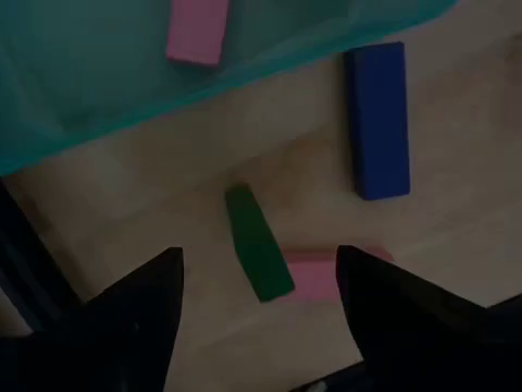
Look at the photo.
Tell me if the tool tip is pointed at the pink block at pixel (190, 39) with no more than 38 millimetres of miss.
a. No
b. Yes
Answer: a
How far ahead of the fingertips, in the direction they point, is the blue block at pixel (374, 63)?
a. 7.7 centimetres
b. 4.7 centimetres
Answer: a
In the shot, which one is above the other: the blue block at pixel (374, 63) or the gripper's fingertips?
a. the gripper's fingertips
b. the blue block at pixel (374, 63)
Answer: b
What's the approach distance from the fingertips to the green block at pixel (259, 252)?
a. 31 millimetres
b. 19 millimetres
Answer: b
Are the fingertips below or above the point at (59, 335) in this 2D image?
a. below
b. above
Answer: b
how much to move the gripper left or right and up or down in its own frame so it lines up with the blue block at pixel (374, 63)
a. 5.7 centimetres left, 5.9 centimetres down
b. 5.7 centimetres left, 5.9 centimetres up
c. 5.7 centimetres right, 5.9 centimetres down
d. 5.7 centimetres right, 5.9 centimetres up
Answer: d
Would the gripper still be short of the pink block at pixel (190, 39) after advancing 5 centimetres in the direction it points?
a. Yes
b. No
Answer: a
